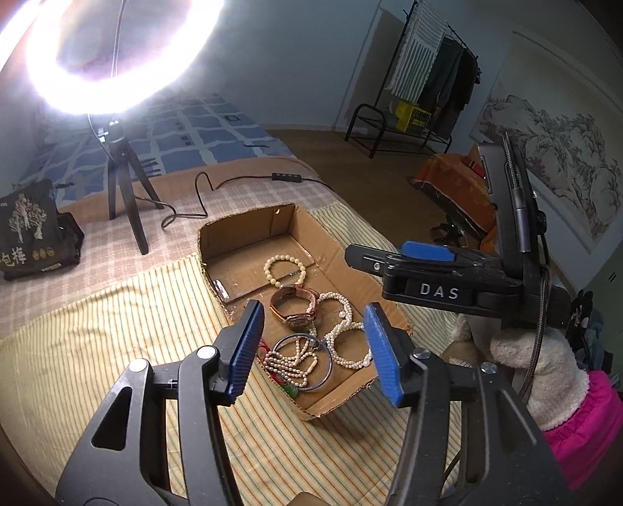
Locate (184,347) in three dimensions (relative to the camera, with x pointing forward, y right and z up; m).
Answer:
(0.233, -0.147, -0.118)

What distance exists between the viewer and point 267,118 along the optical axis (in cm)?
163.9

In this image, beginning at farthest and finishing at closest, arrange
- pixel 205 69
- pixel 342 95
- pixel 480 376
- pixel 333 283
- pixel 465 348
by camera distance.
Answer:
pixel 342 95, pixel 205 69, pixel 333 283, pixel 465 348, pixel 480 376

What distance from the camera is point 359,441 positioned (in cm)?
20.1

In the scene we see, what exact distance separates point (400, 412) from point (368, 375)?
0.288ft

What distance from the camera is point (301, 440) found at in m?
0.19

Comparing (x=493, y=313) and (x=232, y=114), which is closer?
(x=493, y=313)

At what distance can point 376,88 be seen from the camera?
74.53 inches

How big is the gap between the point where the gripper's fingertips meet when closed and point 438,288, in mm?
72

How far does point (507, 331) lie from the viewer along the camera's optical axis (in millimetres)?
103

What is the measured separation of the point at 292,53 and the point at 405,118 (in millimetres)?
1110

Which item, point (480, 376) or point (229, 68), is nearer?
point (480, 376)

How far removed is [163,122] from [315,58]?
133.0 cm

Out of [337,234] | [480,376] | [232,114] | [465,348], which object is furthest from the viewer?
[232,114]

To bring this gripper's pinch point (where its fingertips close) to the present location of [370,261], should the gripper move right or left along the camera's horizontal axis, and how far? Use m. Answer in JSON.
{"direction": "right", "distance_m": 0.042}

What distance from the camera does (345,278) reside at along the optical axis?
0.34 meters

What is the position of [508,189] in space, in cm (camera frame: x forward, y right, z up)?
(10.0, 11.2, 3.2)

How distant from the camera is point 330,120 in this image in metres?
1.96

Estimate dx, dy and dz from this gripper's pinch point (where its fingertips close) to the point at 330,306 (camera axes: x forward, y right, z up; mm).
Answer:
(195, 27, -50)

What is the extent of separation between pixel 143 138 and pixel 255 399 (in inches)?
31.99

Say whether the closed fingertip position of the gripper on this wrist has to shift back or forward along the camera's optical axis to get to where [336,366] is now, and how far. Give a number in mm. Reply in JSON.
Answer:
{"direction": "forward", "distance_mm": 132}

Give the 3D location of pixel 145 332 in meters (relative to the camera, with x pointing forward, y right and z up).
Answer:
(0.225, -0.201, -0.106)

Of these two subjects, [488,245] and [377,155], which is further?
[377,155]

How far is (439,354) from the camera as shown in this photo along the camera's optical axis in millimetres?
307

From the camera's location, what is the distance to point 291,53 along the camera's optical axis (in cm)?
130.3

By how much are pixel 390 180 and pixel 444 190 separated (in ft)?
1.29

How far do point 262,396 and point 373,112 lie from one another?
7.457 feet
